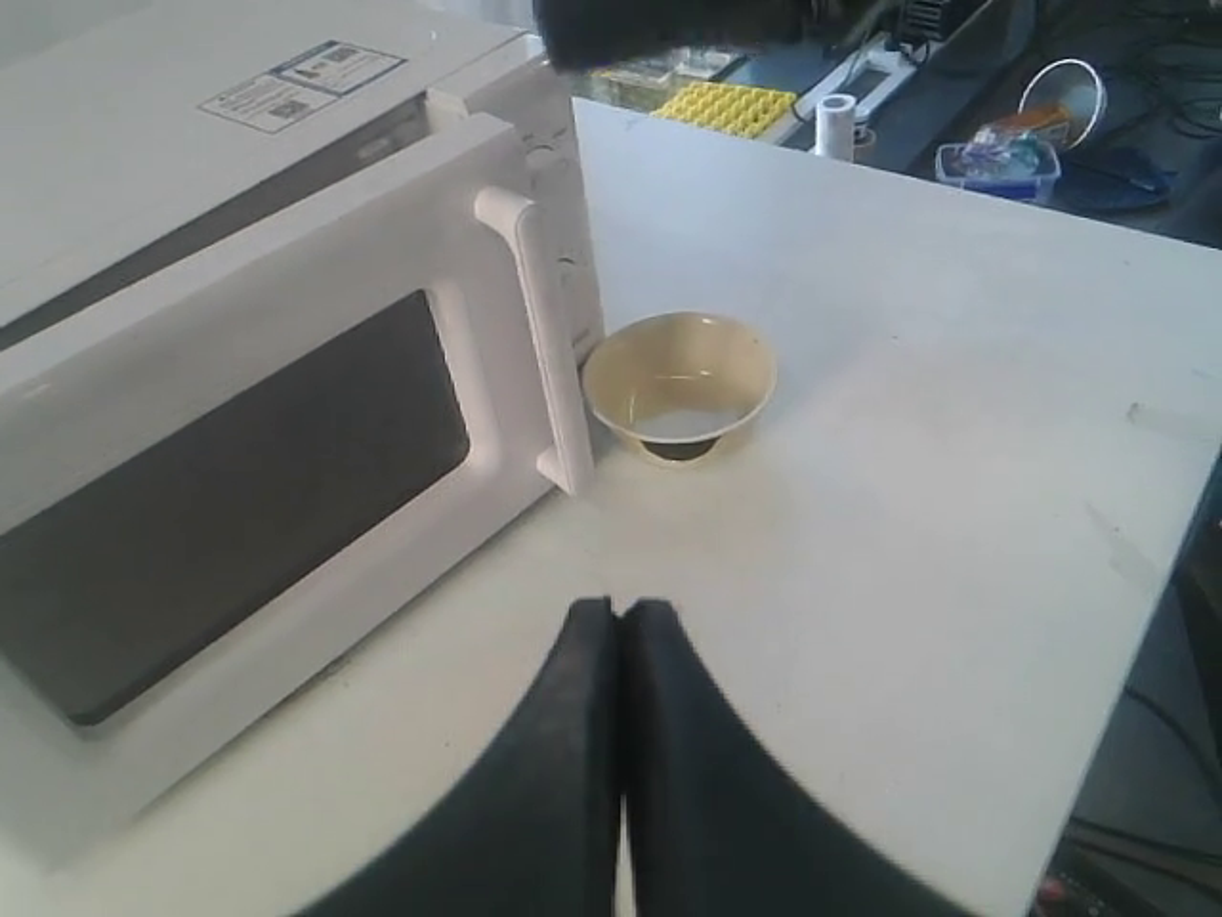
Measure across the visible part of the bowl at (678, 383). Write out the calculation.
Actual size ≈ 11.9 cm
Edge pixels: (608, 426), (752, 328)
Size in pixels = √((752 - 608)² + (426 - 328)²) = 174 px
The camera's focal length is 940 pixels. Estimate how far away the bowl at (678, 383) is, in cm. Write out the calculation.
Distance from the camera = focal length · actual size / size in pixels = 940 · 11.9 / 174 = 64.3 cm
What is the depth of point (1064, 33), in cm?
297.8
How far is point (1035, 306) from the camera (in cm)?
70.7
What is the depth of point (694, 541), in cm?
58.0
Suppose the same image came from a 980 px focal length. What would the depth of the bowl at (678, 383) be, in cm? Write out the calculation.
Distance from the camera = focal length · actual size / size in pixels = 980 · 11.9 / 174 = 67.0 cm
